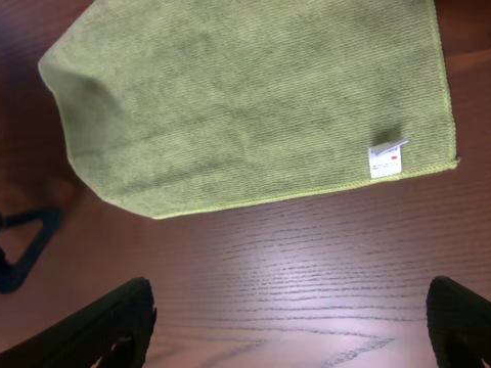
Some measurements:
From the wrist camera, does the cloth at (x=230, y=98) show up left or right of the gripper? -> left
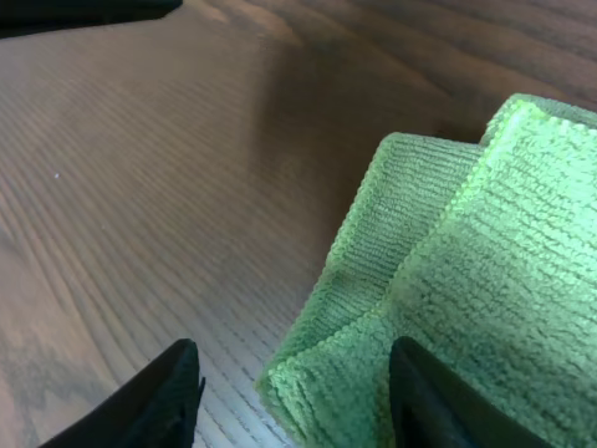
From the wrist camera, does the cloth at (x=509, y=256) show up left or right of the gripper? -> right
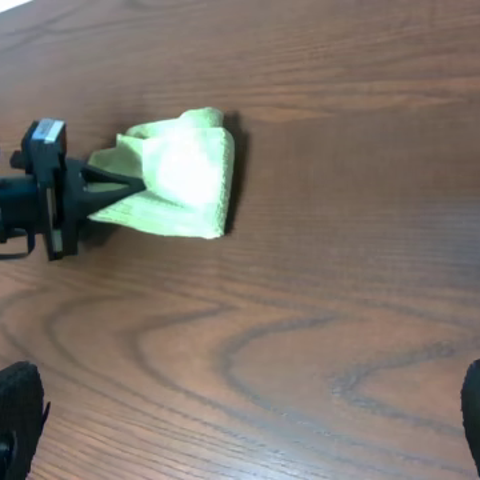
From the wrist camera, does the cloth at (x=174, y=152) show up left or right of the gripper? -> left
